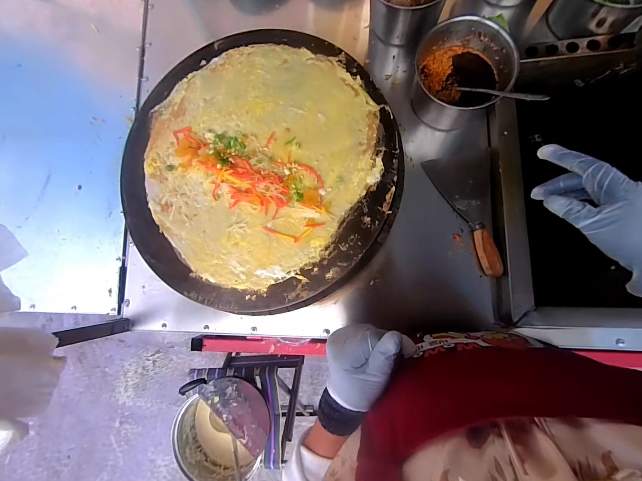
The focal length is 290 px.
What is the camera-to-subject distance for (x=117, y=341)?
5.124 ft

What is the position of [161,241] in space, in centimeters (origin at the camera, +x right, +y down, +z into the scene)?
(-24.8, 0.1, 44.4)

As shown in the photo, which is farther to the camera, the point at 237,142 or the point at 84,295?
the point at 84,295

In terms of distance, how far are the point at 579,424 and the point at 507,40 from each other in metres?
0.484

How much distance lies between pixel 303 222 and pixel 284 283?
9.2cm

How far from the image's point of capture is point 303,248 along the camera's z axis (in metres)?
0.409

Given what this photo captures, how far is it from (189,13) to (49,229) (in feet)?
2.056

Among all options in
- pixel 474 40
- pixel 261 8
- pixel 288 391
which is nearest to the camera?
pixel 474 40

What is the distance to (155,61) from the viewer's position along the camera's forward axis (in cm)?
62.4

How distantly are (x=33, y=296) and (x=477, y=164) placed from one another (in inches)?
36.47

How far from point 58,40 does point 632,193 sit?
1.030 meters

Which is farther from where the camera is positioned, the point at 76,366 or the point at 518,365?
the point at 76,366

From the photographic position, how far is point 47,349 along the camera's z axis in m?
0.360

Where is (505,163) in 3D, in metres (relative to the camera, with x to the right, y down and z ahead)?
(0.293, -0.123, 0.454)

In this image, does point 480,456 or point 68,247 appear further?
point 68,247

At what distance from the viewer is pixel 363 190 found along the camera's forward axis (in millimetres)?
401

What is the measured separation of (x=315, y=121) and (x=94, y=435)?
209.0 cm

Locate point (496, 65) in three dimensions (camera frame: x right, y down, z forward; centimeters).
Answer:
(27.9, -27.8, 45.2)

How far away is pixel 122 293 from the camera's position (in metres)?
0.572

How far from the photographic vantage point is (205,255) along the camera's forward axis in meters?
0.433

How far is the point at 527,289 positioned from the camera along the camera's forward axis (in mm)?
426

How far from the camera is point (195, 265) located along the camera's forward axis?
16.98 inches

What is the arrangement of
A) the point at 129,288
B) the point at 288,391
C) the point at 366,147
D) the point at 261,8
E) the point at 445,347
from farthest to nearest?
1. the point at 288,391
2. the point at 261,8
3. the point at 129,288
4. the point at 366,147
5. the point at 445,347
